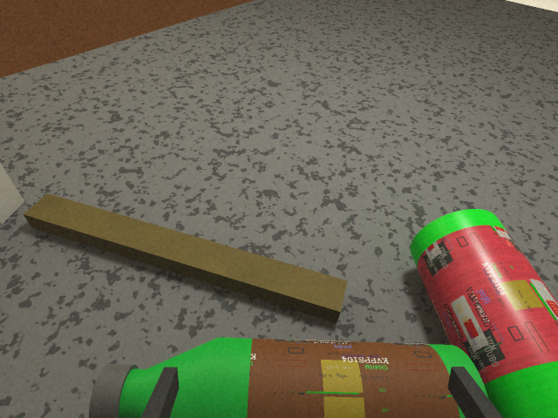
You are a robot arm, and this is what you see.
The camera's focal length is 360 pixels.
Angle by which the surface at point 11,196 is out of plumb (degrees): 0
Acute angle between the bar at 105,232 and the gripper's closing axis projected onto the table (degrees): 18
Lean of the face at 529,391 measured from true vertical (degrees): 44
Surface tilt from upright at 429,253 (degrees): 17
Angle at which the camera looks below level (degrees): 45
